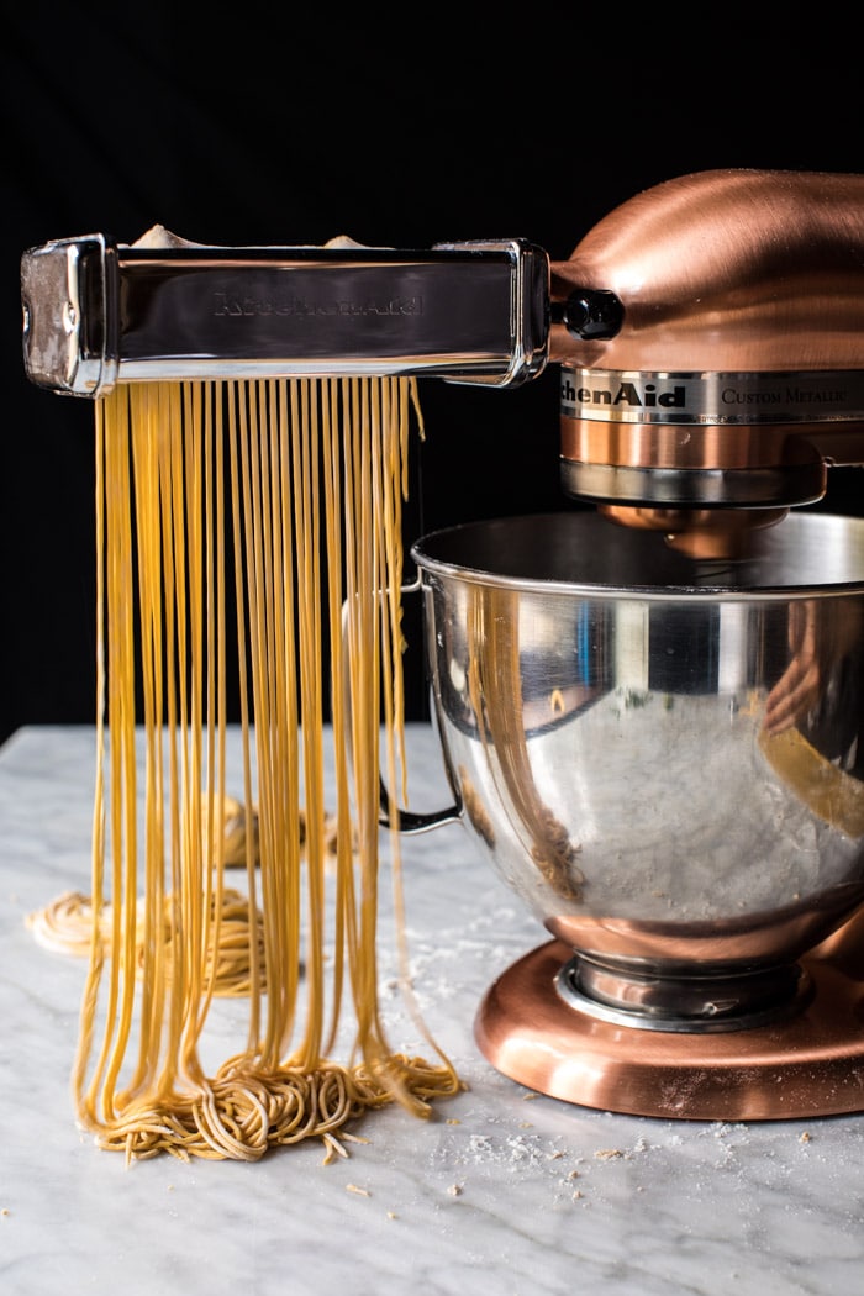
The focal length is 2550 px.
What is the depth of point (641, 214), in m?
1.025
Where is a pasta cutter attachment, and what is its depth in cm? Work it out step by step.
Pixel: (282, 310)
Edges: (25, 314), (546, 310)
Span in the image = √((546 - 25)² + (314 - 310)²) = 521 px
Actual span ≈ 19.3 cm
Depth = focal length · actual span / span in the image = 2550 · 19.3 / 521 = 94.5 cm
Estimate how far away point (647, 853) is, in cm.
102.8
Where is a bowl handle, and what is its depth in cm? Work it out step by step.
Pixel: (384, 794)
Edges: (342, 604), (415, 834)
Span in the image = √((415 - 342)² + (834 - 604)²) = 241 px
Actual span ≈ 10.8 cm
Depth = focal length · actual span / span in the image = 2550 · 10.8 / 241 = 114.3 cm
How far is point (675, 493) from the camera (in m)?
1.027
